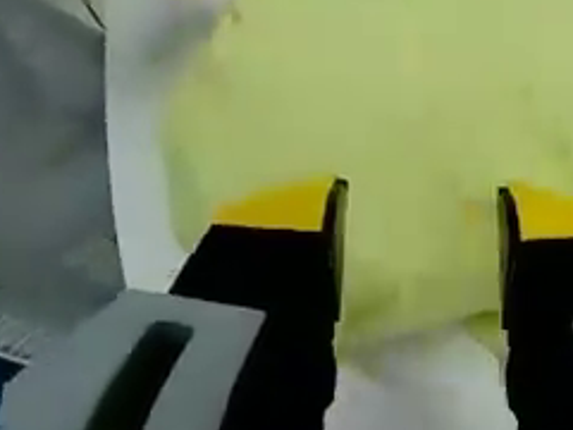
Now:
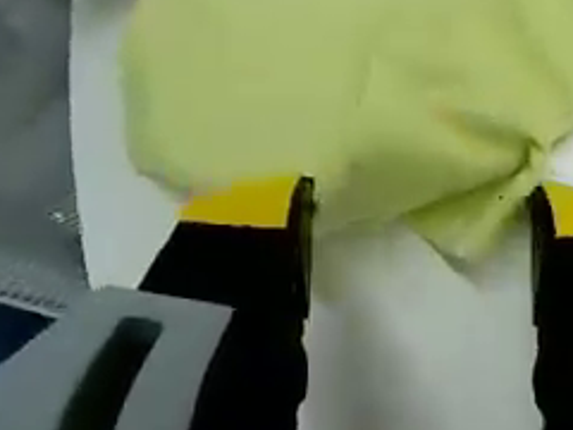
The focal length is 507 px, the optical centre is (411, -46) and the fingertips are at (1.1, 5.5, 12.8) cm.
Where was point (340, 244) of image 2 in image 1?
[394, 341]
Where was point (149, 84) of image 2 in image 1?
[193, 158]
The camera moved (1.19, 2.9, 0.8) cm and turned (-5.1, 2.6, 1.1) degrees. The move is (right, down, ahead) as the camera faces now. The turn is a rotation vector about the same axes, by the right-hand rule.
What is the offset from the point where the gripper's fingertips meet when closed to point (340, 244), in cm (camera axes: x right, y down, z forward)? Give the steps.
In image 1: (394, 341)
Lens distortion: too large to triangulate
Depth ~ 13.3 cm
Right of the camera ~ -2.1 cm
Down from the camera ~ 8.7 cm
From the fingertips = (right, down, depth) - fingertips = (-2.1, 8.7, 13.3) - (1.1, 5.5, 12.8) = (-3.2, 3.2, 0.5) cm
Between the fingers? no
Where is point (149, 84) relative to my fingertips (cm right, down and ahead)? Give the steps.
In image 1: (193, 158)
Lens distortion: too large to triangulate
Depth ~ 22.3 cm
Right of the camera ~ -13.1 cm
Down from the camera ~ 6.5 cm
From the fingertips = (right, down, depth) - fingertips = (-13.1, 6.5, 22.3) - (1.1, 5.5, 12.8) = (-14.2, 1.0, 9.5) cm
Between the fingers? no
